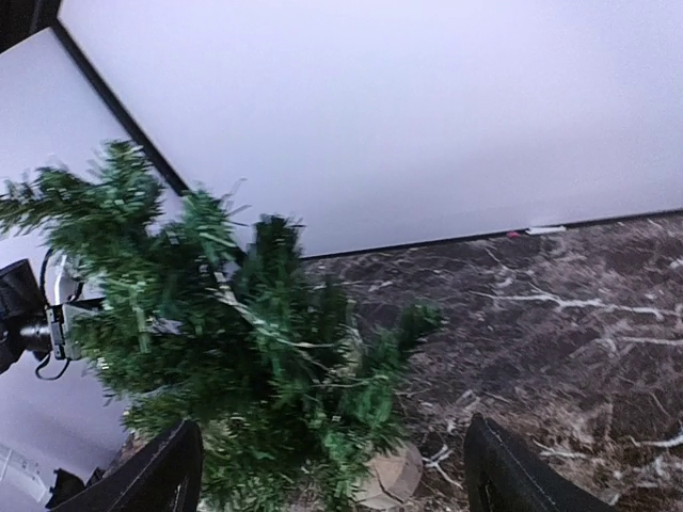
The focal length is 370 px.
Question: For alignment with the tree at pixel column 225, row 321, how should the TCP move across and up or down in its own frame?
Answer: Left: 6.4 cm / down: 3.9 cm

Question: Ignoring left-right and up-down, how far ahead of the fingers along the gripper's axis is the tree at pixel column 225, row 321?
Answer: 11.1 cm

